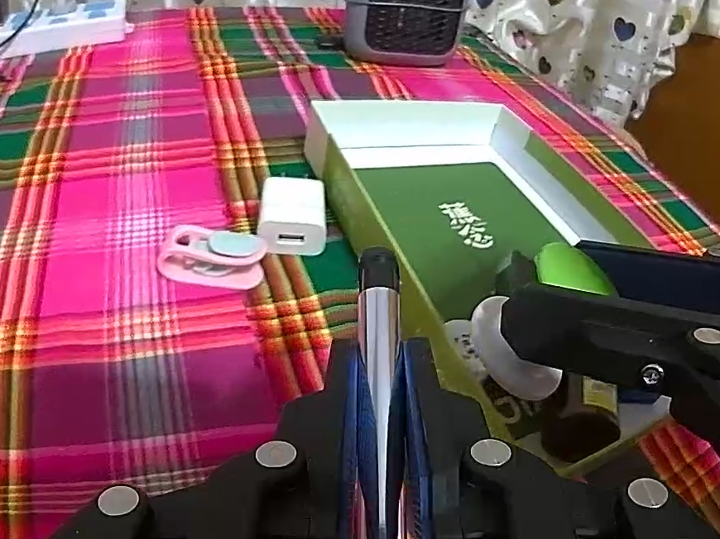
Query: Which one is closer up, the white charger cube seen at <290, 225> or the white power strip seen at <96, 24>?
Result: white charger cube
Query: What does the white charger cube seen at <290, 225> measure across (cm)? Just the number.
Result: 3.2
